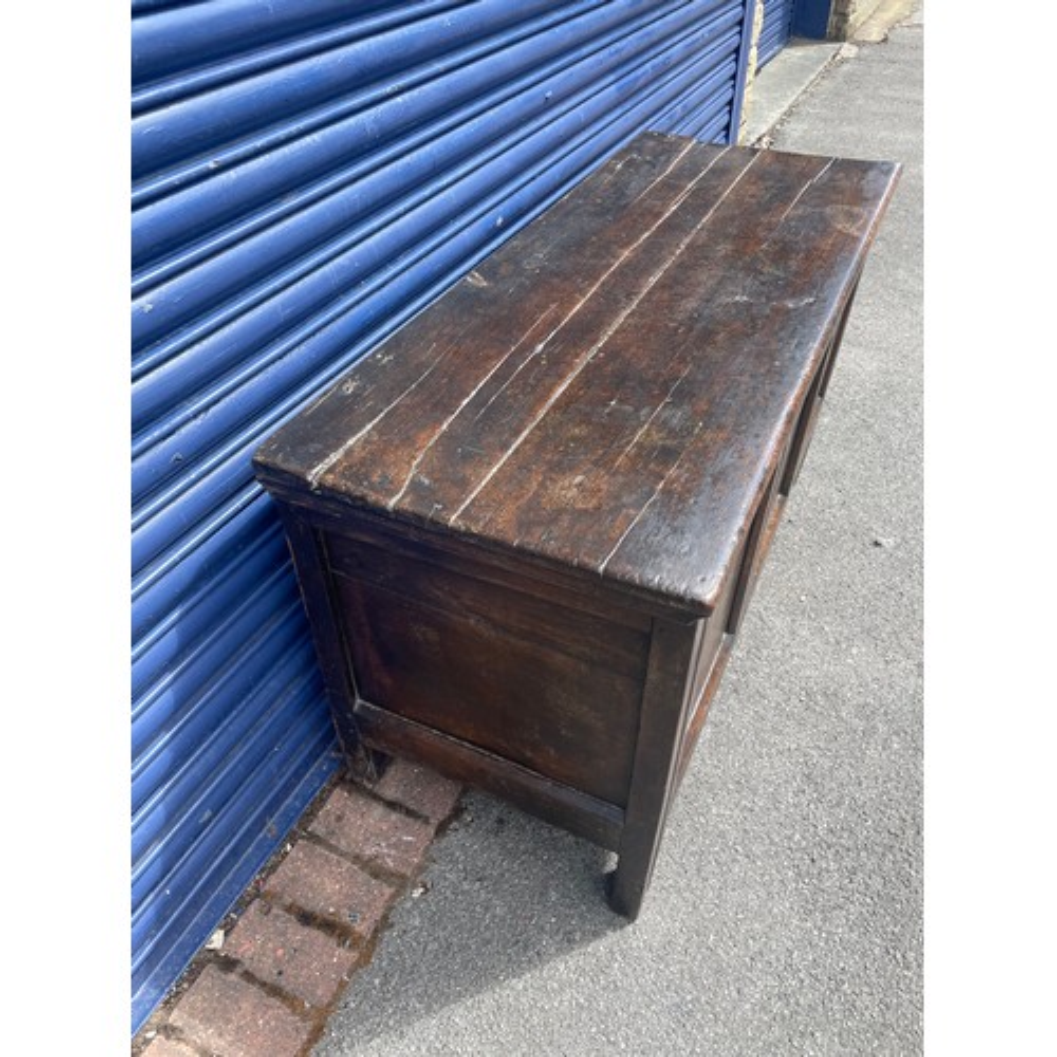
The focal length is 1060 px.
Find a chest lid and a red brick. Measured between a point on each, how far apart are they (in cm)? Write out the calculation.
Chest lid: at (609, 368), depth ≈ 152.5 cm
Red brick: at (290, 954), depth ≈ 162.3 cm
Offset in the image plane ≈ 100.1 cm
Depth offset = 162.3 - 152.5 = 9.8 cm
Total distance = √(offset in the image plane² + depth offset²) = √(100.1² + 9.8²) = 100.6 cm
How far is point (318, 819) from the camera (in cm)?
179.6
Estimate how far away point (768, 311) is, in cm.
166.2
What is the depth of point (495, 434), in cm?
141.2
